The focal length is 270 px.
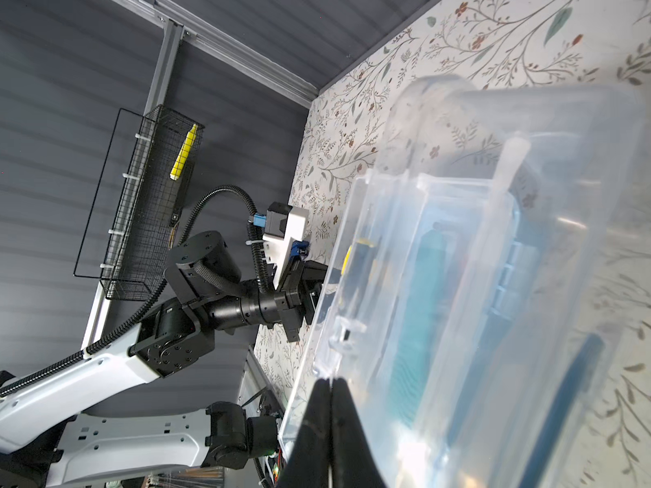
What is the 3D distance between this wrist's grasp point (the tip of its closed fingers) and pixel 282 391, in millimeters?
560

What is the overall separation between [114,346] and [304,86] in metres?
0.744

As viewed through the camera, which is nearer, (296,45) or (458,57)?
(458,57)

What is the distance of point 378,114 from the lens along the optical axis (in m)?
0.491

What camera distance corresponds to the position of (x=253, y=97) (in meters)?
0.768

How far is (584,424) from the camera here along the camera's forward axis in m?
0.190

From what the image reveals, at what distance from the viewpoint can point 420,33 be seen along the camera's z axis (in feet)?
1.414

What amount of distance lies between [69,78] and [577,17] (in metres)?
0.856

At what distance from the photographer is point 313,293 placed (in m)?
0.333

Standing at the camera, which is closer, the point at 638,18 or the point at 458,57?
the point at 638,18

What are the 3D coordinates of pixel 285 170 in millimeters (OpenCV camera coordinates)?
(-121, -212, 838)

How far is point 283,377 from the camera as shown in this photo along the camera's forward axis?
23.60 inches

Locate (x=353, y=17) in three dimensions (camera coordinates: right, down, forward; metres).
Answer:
(0.057, -0.425, 0.537)

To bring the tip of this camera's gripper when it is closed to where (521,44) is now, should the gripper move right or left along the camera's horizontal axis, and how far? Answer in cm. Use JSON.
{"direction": "right", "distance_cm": 20.9}

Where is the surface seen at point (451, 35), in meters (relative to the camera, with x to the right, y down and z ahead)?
(0.177, -0.275, 0.374)

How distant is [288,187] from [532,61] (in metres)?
0.663

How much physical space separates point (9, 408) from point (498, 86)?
0.648 m

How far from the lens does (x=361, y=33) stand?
57.2 centimetres

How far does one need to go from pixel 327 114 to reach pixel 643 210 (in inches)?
24.28

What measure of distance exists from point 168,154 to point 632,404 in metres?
0.820

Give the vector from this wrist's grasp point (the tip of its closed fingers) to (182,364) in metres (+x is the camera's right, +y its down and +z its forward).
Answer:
(-0.177, 0.091, 0.250)

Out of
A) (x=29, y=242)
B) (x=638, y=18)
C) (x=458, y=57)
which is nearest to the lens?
(x=638, y=18)

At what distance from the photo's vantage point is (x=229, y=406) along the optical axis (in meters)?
0.520

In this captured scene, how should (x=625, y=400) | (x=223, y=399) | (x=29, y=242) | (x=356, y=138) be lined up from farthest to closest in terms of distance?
(x=223, y=399) > (x=29, y=242) > (x=356, y=138) > (x=625, y=400)

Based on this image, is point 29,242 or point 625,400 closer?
point 625,400

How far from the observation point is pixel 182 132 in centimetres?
67.9

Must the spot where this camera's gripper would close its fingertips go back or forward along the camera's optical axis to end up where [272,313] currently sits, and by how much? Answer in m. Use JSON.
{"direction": "forward", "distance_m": 0.246}
